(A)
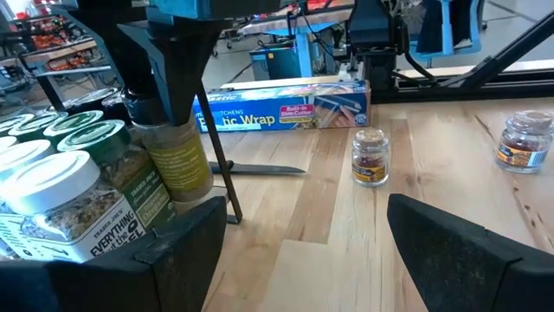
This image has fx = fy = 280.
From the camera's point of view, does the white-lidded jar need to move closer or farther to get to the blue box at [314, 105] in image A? farther
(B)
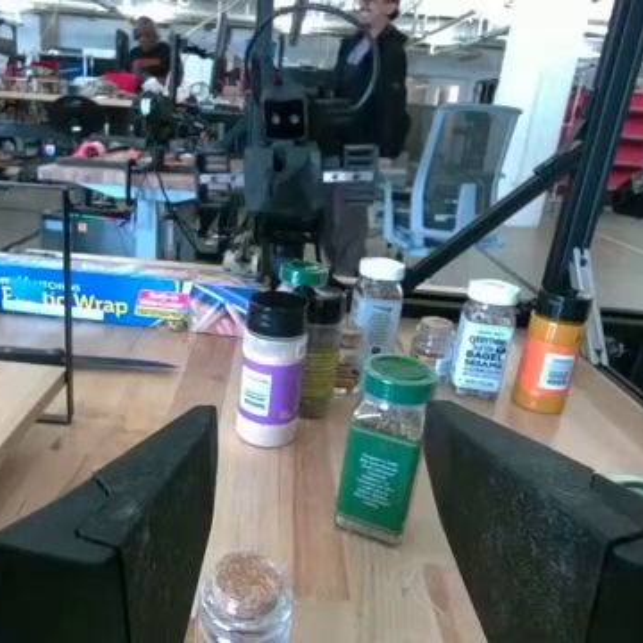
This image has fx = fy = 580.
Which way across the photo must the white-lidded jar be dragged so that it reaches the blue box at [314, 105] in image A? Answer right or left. right
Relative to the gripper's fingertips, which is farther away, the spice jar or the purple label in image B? the purple label
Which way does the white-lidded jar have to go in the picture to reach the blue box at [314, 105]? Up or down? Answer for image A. up
